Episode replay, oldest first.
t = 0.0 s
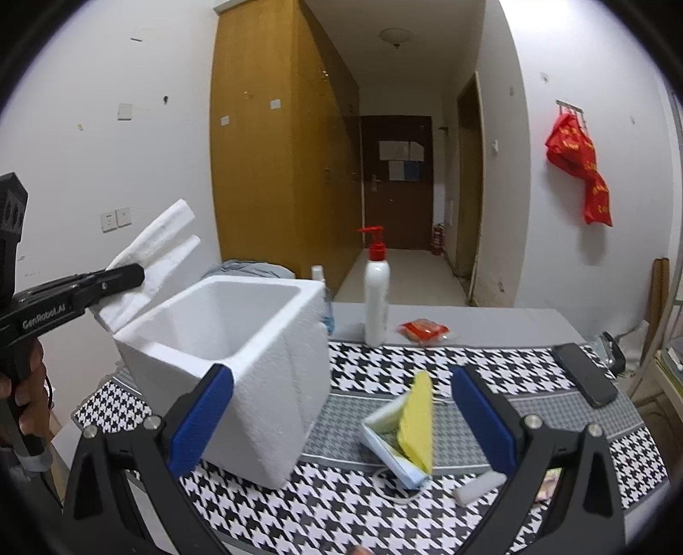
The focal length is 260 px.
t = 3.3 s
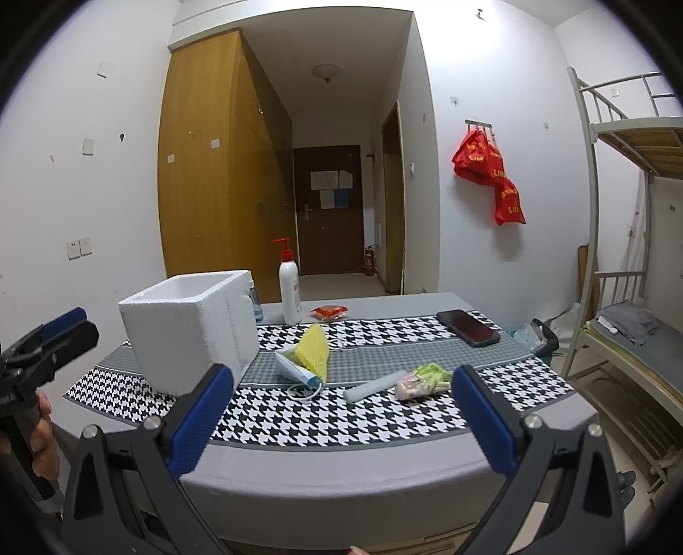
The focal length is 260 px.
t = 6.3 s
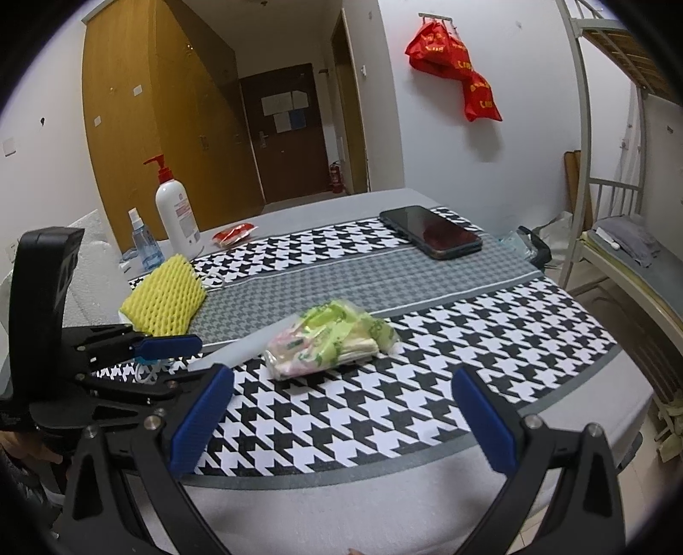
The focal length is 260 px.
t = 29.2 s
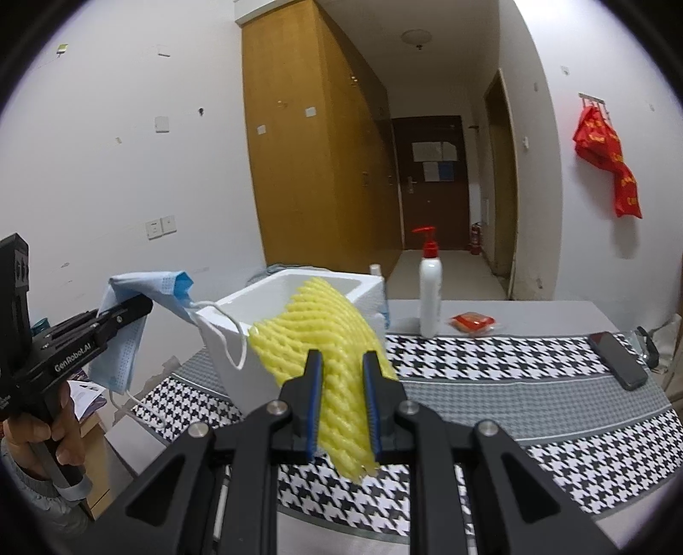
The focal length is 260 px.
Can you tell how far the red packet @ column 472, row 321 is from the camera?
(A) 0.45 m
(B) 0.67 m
(A) 0.45 m
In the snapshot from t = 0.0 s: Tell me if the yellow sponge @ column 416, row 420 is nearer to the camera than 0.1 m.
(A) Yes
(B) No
(B) No
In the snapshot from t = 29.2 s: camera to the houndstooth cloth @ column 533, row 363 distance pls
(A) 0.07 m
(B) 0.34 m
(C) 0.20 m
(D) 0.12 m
(B) 0.34 m
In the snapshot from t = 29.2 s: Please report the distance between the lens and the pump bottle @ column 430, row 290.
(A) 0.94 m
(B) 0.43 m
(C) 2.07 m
(B) 0.43 m
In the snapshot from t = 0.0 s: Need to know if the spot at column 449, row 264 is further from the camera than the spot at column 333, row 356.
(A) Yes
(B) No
(A) Yes
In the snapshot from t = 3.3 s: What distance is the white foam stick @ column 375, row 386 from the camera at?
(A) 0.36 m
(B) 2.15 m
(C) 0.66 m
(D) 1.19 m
(A) 0.36 m
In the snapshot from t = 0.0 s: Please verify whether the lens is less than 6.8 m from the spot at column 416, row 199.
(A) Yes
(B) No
(A) Yes
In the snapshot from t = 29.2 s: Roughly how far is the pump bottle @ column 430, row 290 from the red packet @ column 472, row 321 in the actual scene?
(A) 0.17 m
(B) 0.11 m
(B) 0.11 m
